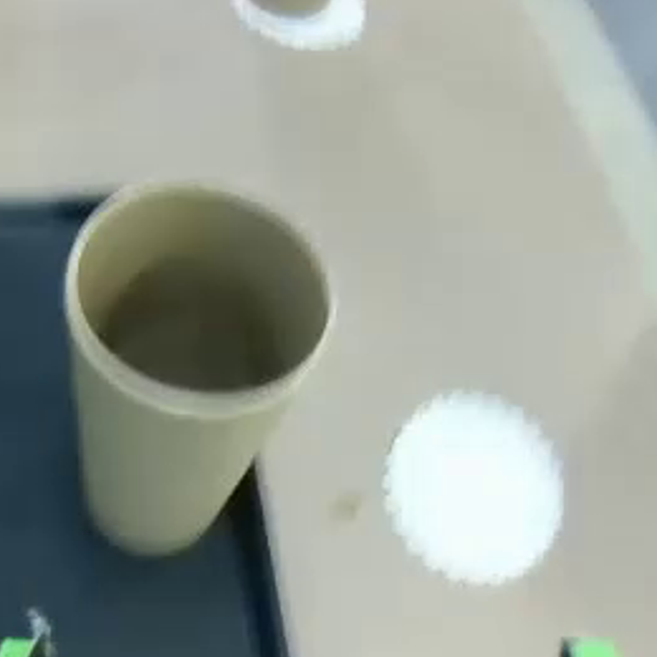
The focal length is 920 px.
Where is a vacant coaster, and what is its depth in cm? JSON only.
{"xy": [473, 473], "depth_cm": 47.0}
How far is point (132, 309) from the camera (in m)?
0.352
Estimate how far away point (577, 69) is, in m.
2.040
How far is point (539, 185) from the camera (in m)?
0.582
